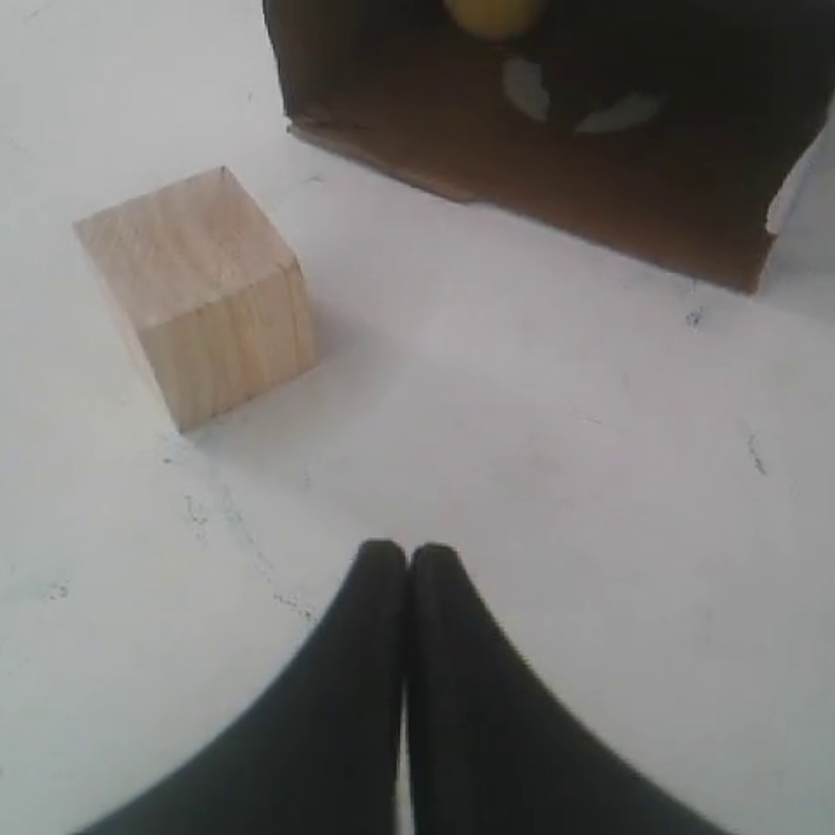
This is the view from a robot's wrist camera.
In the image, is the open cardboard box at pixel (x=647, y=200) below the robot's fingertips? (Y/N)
N
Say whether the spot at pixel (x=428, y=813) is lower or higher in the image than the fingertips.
lower
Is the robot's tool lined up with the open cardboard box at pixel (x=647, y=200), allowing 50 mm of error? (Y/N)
N
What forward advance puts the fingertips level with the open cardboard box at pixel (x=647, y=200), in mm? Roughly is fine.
301
